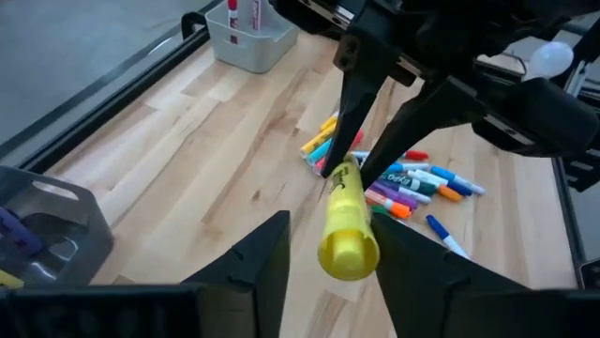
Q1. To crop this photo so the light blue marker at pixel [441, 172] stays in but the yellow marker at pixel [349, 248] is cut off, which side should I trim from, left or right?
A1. left

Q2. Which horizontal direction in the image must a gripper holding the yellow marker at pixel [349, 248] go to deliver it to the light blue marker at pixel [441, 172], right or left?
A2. right

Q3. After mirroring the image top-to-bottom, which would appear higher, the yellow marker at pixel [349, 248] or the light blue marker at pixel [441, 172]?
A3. the yellow marker

